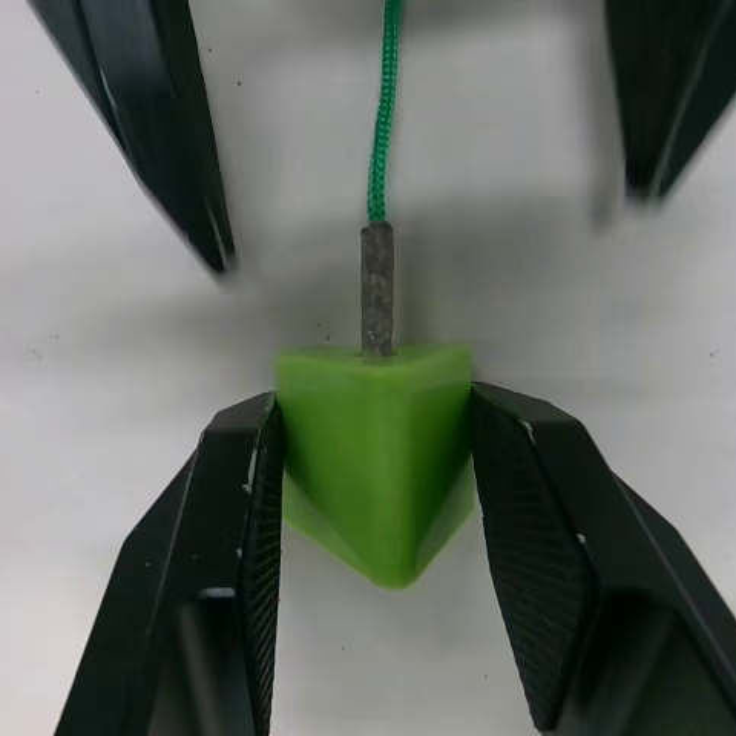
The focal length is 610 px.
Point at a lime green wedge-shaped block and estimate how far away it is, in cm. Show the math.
Location: (376, 483)
Opposite edges: (373, 360), (382, 585)
Apparent size = √((382 − 373)² + (585 − 360)²) = 225 px
Actual size ≈ 3.0 cm
Depth = focal length × actual size / apparent size = 610 × 3.0 / 225 = 8.1 cm
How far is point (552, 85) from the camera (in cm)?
10.1
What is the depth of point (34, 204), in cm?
10.3
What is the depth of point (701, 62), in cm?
7.5
